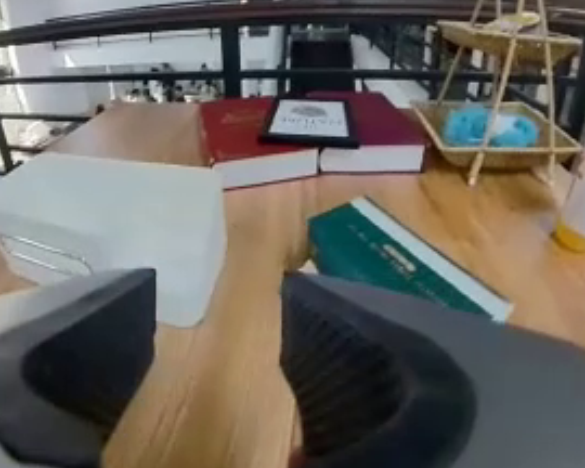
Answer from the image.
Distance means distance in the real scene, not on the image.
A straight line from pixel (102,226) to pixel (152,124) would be 18.7 inches long.
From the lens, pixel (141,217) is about 11.0 inches away.
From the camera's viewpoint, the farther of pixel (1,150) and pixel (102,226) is pixel (1,150).
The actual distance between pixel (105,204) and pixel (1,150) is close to 65.4 inches.
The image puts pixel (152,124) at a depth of 25.5 inches.
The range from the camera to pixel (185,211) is 11.5 inches.
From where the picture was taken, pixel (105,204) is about 11.0 inches away.
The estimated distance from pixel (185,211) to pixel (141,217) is 1.6 inches.
